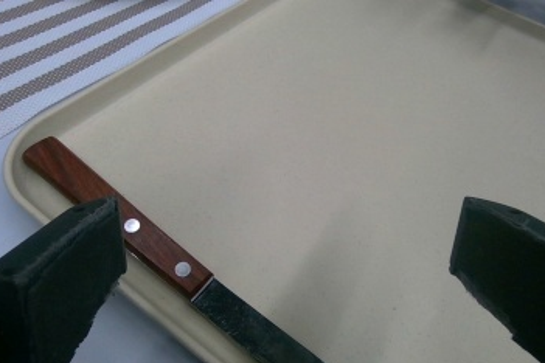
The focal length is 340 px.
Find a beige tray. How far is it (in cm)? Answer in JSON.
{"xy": [300, 135], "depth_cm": 19.1}
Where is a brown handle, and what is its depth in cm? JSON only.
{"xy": [48, 157], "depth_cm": 14.5}
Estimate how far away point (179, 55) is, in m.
0.209
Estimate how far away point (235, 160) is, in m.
0.174
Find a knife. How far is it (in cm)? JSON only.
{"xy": [277, 351], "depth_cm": 12.2}
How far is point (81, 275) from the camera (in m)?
0.068
